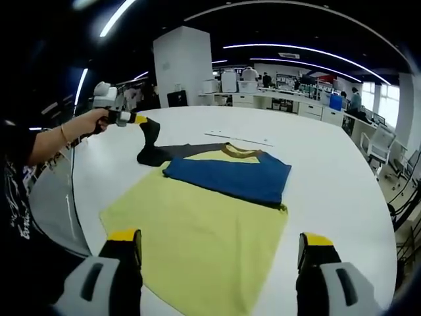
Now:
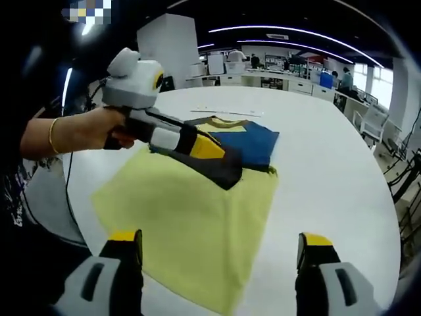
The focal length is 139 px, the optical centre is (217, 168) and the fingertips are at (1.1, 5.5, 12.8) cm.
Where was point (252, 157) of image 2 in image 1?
[265, 192]
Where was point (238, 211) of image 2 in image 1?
[248, 246]
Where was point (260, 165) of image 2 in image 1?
[272, 202]
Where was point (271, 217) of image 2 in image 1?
[278, 253]
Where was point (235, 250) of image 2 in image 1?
[243, 280]
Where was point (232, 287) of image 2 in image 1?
[238, 312]
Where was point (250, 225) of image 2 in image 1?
[259, 260]
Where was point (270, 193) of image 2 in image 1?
[279, 231]
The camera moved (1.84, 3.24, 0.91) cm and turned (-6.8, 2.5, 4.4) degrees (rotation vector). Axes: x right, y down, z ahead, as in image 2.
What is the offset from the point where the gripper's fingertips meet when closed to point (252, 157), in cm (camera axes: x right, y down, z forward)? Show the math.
In image 1: (265, 192)
Lens distortion: too large to triangulate
Depth by eye ≈ 26.8 cm
Right of the camera ≈ 7.0 cm
Down from the camera ≈ -2.2 cm
From the fingertips = (right, down, depth) − fingertips = (7.0, -2.2, 26.8) − (1.1, 5.5, 12.8) = (5.9, -7.7, 14.0) cm
Between the fingers? no
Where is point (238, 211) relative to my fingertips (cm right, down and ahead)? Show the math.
In image 1: (248, 246)
Lens distortion: too large to triangulate
Depth by eye ≈ 19.1 cm
Right of the camera ≈ 3.0 cm
Down from the camera ≈ 6.2 cm
From the fingertips = (right, down, depth) − fingertips = (3.0, 6.2, 19.1) − (1.1, 5.5, 12.8) = (1.9, 0.7, 6.3) cm
Between the fingers? no
